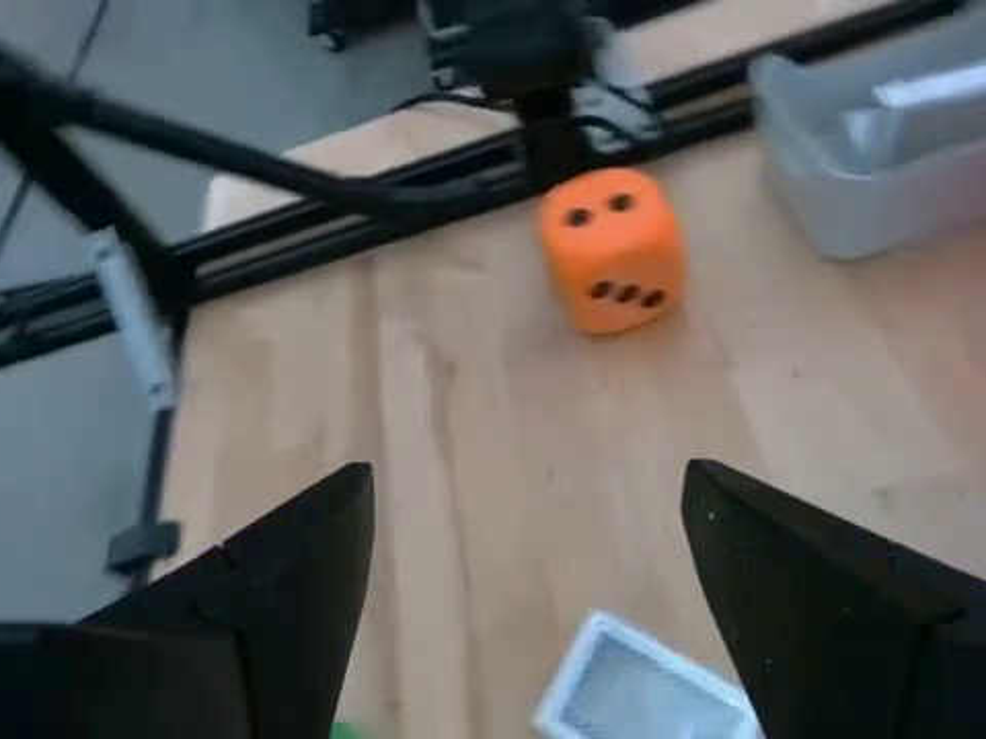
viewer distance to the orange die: 404mm.
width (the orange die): 84mm.
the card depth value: 328mm.
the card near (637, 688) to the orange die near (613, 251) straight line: 243mm.
